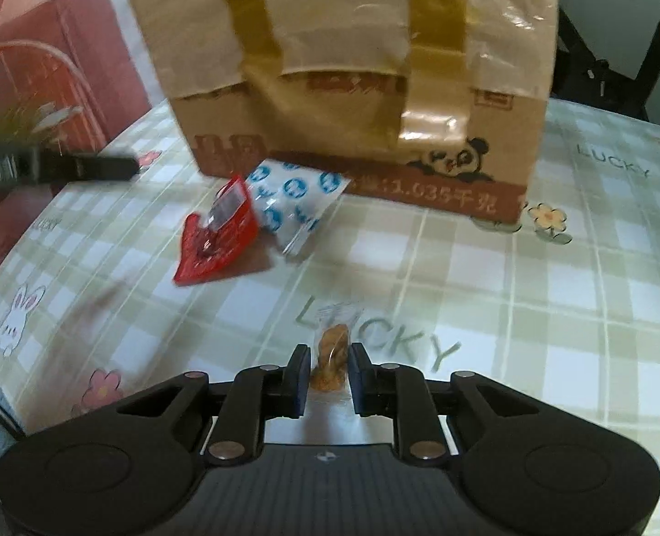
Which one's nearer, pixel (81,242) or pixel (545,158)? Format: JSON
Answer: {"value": "pixel (545,158)"}
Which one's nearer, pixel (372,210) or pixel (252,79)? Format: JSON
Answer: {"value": "pixel (252,79)"}
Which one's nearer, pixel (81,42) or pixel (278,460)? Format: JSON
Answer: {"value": "pixel (278,460)"}
